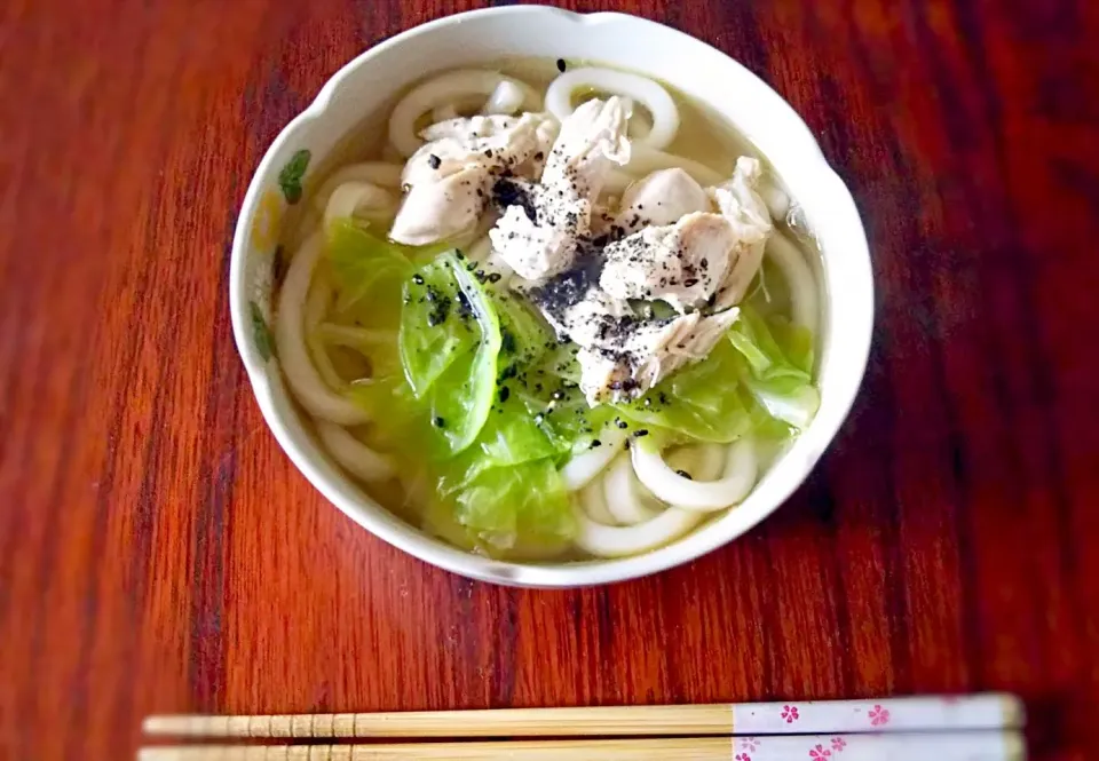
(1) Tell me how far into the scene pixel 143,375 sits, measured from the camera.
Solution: Approximately 0.439m
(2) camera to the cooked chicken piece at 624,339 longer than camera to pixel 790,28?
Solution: No
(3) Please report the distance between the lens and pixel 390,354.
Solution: Approximately 0.421m
